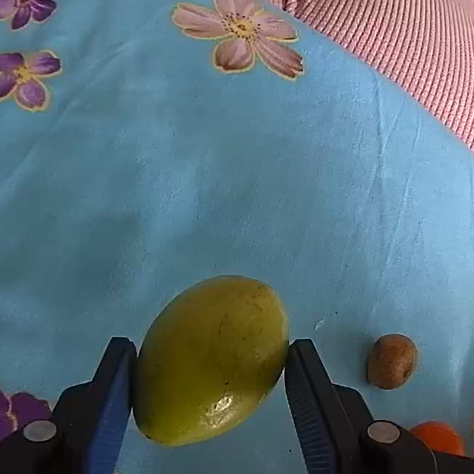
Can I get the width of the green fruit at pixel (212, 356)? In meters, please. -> Best guess: 0.035 m.
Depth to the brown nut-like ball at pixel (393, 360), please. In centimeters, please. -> Depth: 18.0 cm.
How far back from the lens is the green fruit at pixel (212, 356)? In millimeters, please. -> The green fruit at pixel (212, 356) sits about 101 mm away.
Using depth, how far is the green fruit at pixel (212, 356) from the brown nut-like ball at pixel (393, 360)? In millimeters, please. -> About 119 mm apart.
